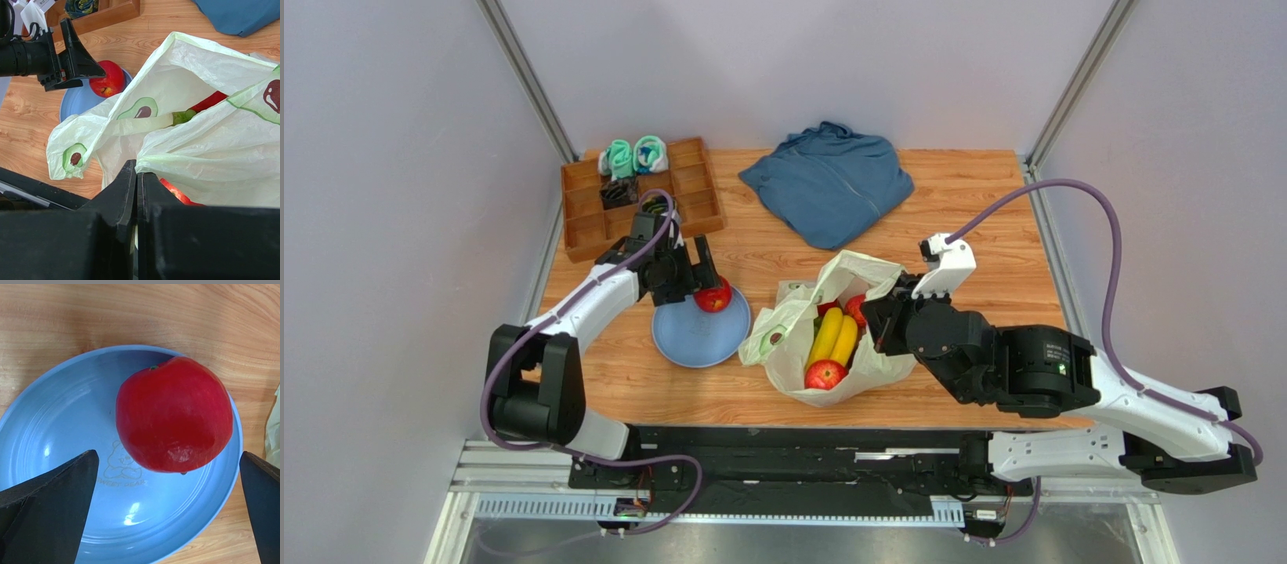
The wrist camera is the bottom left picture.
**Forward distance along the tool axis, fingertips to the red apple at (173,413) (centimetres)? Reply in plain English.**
The along-axis distance from the fingertips to the red apple at (173,413) works out to 1.3 centimetres.

